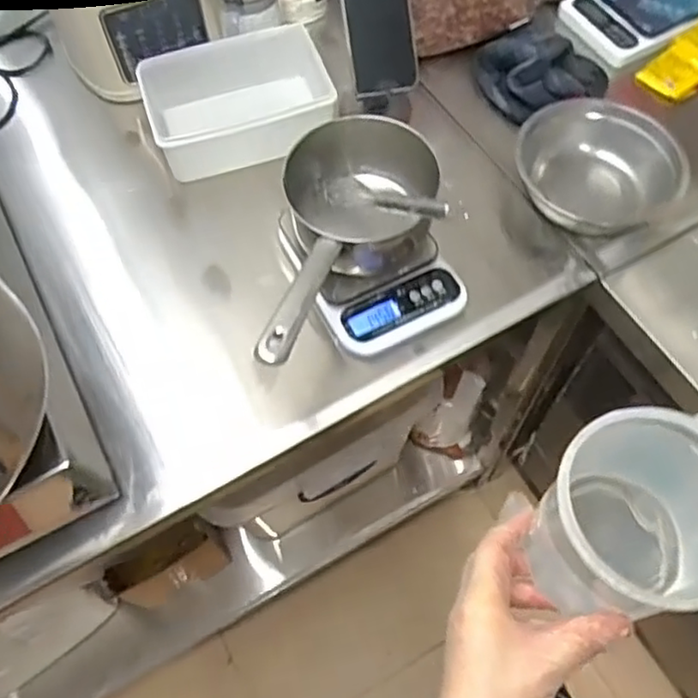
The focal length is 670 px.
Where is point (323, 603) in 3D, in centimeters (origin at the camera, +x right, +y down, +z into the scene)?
(-5.2, 52.3, 137.2)

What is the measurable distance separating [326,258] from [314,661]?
1.007 meters

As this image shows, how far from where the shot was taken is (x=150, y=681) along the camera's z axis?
1.278 metres

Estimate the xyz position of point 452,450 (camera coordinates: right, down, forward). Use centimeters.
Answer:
(20.8, 20.4, 134.0)

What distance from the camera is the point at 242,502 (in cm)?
96.0

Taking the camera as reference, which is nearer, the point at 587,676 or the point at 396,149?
the point at 396,149

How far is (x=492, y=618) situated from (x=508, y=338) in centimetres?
71.9

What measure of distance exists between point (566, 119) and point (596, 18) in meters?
0.268

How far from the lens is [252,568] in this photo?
1319 mm

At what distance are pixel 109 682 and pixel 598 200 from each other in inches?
47.17

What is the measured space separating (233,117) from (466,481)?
2.841 feet

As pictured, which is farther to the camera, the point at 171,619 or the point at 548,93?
the point at 171,619

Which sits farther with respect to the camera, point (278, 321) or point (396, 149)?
point (396, 149)

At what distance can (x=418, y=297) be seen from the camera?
0.714 m

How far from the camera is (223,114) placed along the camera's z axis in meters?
0.853

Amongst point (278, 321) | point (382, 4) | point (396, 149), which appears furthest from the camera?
point (382, 4)

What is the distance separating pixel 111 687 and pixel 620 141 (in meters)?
1.266

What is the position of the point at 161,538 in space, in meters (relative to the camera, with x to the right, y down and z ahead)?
(-0.318, 0.323, 1.133)

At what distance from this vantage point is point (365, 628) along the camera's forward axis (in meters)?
1.357

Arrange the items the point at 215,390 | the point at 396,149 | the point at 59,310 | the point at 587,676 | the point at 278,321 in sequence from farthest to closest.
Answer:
the point at 587,676 → the point at 215,390 → the point at 59,310 → the point at 396,149 → the point at 278,321

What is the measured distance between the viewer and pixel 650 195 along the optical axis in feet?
2.591

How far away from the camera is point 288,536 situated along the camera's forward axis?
1.373 m

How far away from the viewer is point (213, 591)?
4.261ft
